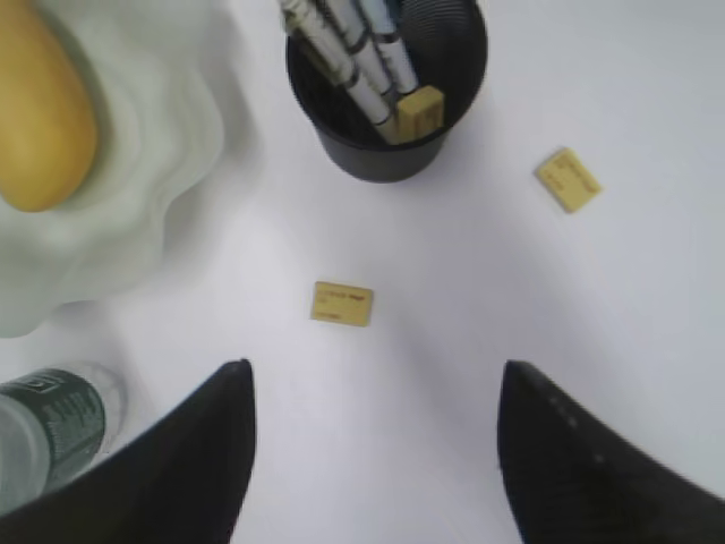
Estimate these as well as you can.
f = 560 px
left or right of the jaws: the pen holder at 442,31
The pen holder at 442,31? right.
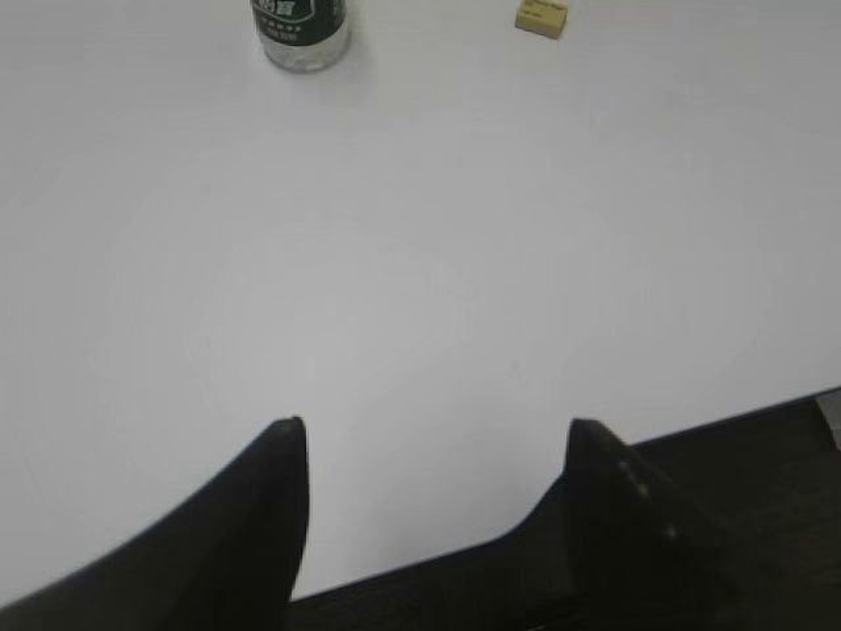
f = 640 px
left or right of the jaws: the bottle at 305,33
The bottle at 305,33? left.
